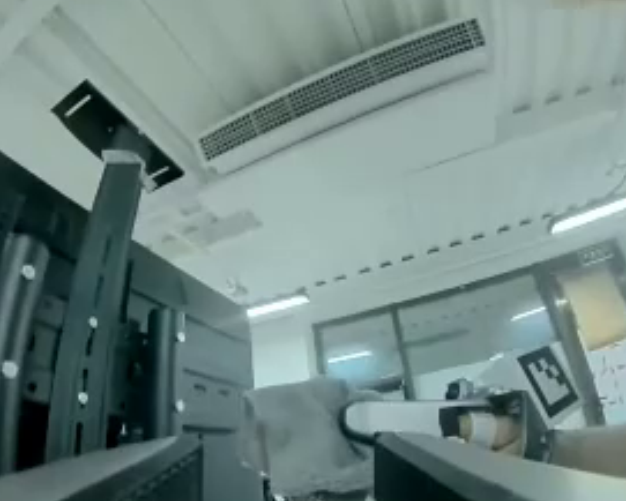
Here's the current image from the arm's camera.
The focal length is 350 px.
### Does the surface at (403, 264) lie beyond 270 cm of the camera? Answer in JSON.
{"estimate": true}

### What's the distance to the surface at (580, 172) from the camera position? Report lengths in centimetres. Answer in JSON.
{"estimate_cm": 270}

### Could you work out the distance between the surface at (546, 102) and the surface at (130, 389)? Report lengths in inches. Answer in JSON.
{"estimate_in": 105}

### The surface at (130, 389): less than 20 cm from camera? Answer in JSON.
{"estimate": false}

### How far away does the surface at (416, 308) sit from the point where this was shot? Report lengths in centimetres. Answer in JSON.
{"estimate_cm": 400}

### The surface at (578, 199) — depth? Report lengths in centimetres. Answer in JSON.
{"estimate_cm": 311}

